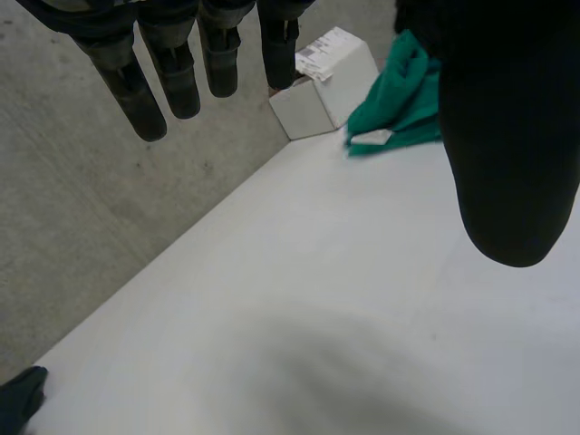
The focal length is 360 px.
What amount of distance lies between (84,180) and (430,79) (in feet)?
1.91

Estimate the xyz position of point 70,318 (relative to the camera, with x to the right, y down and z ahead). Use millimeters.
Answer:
(-367, 163, 586)

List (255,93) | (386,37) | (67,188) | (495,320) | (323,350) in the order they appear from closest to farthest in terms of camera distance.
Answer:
(495,320) → (323,350) → (67,188) → (255,93) → (386,37)

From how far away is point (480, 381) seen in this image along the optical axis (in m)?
0.19

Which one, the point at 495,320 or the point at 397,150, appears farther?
the point at 397,150

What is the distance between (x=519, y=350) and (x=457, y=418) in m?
0.05

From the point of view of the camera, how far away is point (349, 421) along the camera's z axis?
213 mm

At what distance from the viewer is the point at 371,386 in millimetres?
226

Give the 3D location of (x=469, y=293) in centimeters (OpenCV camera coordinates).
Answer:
(12.5, 5.1, 24.6)

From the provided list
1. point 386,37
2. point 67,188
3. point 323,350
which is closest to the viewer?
point 323,350

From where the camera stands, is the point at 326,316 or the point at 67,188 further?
the point at 67,188

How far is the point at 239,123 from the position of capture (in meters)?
0.78

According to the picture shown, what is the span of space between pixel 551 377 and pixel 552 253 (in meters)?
0.09

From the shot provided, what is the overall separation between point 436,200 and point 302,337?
0.19 m

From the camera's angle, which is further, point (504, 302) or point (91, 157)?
point (91, 157)

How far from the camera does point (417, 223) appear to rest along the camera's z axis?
34.1 cm

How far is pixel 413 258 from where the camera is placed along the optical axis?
11.95 inches

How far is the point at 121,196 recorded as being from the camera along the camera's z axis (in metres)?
0.63

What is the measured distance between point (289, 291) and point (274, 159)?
50.0cm

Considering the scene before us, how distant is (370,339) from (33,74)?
62.7 cm

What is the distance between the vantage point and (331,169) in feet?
1.88

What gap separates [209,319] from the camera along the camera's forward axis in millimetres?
390

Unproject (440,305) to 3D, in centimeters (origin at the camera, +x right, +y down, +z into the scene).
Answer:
(10.6, 6.0, 25.0)
